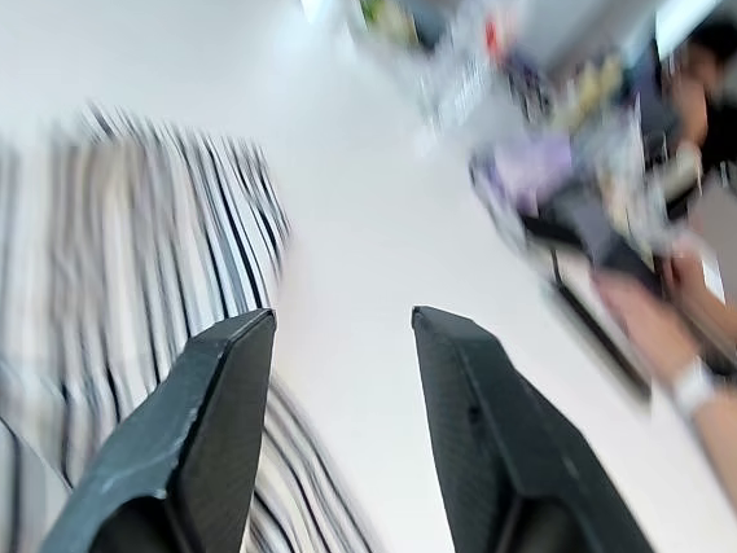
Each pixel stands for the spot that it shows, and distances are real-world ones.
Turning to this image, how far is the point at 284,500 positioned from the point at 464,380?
4.58 inches

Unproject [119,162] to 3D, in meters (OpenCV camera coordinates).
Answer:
(-0.125, -0.057, 0.194)

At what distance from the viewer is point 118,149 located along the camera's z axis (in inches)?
7.80

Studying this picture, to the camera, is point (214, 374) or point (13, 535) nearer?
point (214, 374)

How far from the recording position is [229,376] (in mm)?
68

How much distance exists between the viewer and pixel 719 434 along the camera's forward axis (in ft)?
1.218

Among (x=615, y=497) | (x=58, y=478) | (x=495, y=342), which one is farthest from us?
(x=58, y=478)

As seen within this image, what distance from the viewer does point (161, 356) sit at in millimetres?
153

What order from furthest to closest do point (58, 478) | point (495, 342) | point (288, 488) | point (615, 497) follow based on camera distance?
point (288, 488), point (58, 478), point (495, 342), point (615, 497)

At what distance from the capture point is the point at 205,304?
17.6 centimetres

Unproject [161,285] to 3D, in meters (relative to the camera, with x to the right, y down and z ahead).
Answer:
(-0.092, 0.004, 0.170)

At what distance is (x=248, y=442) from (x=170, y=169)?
18.2 centimetres

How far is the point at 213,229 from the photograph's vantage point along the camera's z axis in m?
0.203

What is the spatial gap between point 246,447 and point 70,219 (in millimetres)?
149

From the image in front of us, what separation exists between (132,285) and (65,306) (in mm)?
25

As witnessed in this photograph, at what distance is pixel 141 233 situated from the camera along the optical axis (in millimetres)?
179

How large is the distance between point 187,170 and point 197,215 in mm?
32

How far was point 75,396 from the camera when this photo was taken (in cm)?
12.7

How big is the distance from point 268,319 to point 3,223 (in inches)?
5.26

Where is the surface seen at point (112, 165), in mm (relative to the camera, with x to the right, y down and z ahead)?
(-127, -55, 191)

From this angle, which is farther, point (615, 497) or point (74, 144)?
point (74, 144)

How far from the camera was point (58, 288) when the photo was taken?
14.6cm
